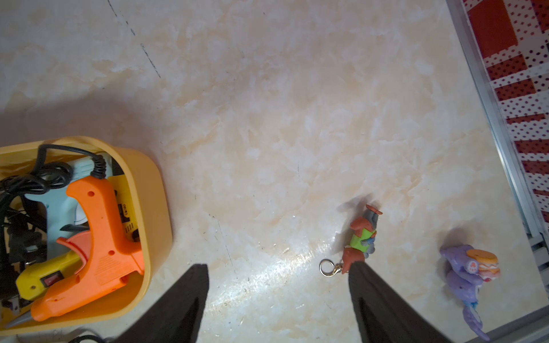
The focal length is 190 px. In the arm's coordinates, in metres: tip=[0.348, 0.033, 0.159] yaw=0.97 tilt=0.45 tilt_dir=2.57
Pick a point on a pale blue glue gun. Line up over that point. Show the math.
Pale blue glue gun: pixel (61, 205)
Going straight down, the gripper lands at: (278, 209)
Offset right in the image ≈ -0.245 m
Offset up in the image ≈ 0.009 m
Image right, in the arm's axes = (cos(yaw), sin(yaw)) = (cos(0.97), sin(0.97)) = (0.565, 0.825)
Image up, in the arm's axes = (-sin(yaw), cos(yaw)) = (-0.825, 0.565)
Move = offset right * image right + offset up * image up = -0.245 * (0.565, 0.825) + 0.009 * (-0.825, 0.565) = (-0.146, -0.197) m
Target = tip + move = (0.348, 0.033) + (-0.146, -0.197) = (0.202, -0.164) m
Length of the move = sqrt((-0.146)^2 + (-0.197)^2) = 0.245 m
Lined up before moving (within 0.02 m)? 0.245 >= 0.02, so no
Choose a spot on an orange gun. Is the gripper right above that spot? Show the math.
Orange gun: pixel (115, 255)
Going straight down, the gripper lands at: (278, 209)
Offset right in the image ≈ -0.162 m
Offset up in the image ≈ -0.032 m
Image right, in the arm's axes = (cos(yaw), sin(yaw)) = (cos(0.97), sin(0.97)) = (0.565, 0.825)
Image up, in the arm's axes = (-sin(yaw), cos(yaw)) = (-0.825, 0.565)
Move = offset right * image right + offset up * image up = -0.162 * (0.565, 0.825) + (-0.032) * (-0.825, 0.565) = (-0.065, -0.152) m
Target = tip + move = (0.348, 0.033) + (-0.065, -0.152) = (0.283, -0.119) m
Length of the move = sqrt((-0.065)^2 + (-0.152)^2) = 0.165 m
Lined up (within 0.02 m)? 0.165 >= 0.02, so no
